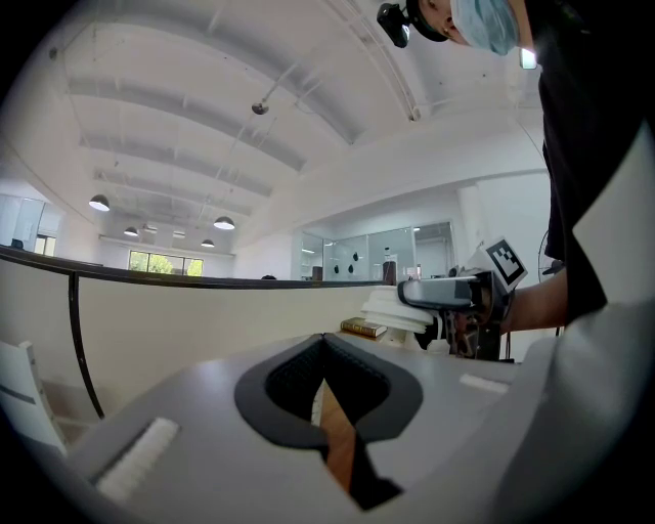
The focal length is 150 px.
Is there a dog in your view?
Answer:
No, there is no dog in view.
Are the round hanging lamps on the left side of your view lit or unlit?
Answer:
The hanging lamps appear to be lit.
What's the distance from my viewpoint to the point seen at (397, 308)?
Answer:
0.15 meters
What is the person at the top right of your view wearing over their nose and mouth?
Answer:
It is a light blue face mask.
